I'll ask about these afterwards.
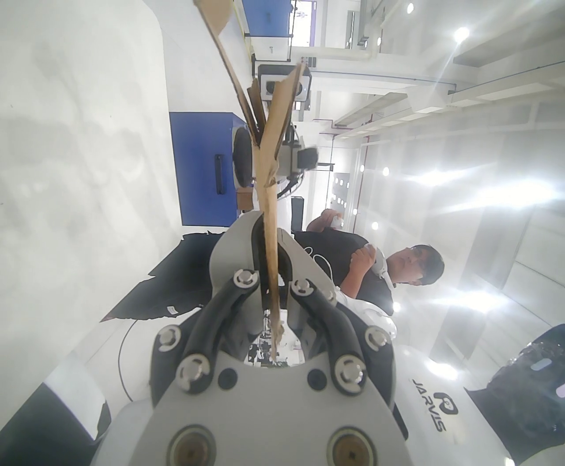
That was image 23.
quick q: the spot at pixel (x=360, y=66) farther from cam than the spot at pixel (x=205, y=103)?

yes

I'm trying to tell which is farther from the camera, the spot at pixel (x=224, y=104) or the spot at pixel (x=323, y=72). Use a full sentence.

Given the spot at pixel (x=224, y=104) and the spot at pixel (x=323, y=72), the farther one from the lens is the spot at pixel (x=323, y=72).

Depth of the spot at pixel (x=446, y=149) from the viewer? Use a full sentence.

The spot at pixel (x=446, y=149) appears at a camera distance of 4.64 m.

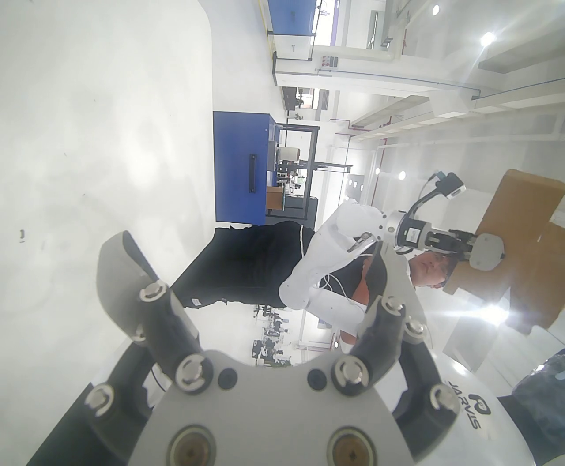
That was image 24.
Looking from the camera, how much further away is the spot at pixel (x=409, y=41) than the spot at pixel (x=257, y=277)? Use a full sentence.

The spot at pixel (x=409, y=41) is more remote from the camera than the spot at pixel (x=257, y=277) by 3.79 m.

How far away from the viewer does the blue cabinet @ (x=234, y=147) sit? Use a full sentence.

The blue cabinet @ (x=234, y=147) has a depth from the camera of 0.73 m.

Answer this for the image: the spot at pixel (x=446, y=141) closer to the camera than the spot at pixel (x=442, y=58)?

no

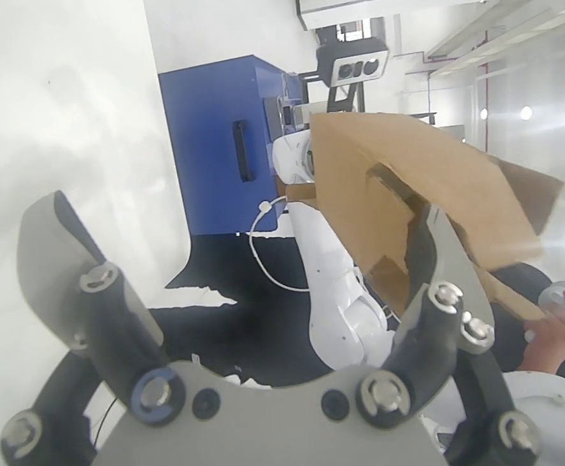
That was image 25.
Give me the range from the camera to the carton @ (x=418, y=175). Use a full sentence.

The carton @ (x=418, y=175) sits 0.15 m from the camera.

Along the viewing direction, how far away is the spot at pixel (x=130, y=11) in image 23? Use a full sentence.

The range from the camera to the spot at pixel (x=130, y=11) in image 23 is 0.37 m.

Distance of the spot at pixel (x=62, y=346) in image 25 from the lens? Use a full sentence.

Looking through the camera, the spot at pixel (x=62, y=346) in image 25 is about 0.35 m away.

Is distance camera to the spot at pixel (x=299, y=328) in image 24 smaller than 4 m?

no

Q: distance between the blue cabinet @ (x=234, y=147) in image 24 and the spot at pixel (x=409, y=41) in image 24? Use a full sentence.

The real-world distance between the blue cabinet @ (x=234, y=147) in image 24 and the spot at pixel (x=409, y=41) in image 24 is approximately 6.79 m.

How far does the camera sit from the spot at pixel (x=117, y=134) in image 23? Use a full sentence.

The depth of the spot at pixel (x=117, y=134) in image 23 is 0.38 m.

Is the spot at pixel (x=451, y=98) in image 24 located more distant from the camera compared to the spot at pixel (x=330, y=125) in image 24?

no

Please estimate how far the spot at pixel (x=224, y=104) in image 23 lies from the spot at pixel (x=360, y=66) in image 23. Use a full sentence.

The distance from the spot at pixel (x=224, y=104) in image 23 to the spot at pixel (x=360, y=66) in image 23 is 3.53 m.

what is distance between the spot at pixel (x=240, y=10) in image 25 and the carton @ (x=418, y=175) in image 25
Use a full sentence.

distance from the spot at pixel (x=240, y=10) in image 25 to the carton @ (x=418, y=175) in image 25 is roughly 3.45 m

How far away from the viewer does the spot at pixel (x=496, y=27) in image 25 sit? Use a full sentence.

The spot at pixel (x=496, y=27) in image 25 lies at roughly 5.33 m from the camera.

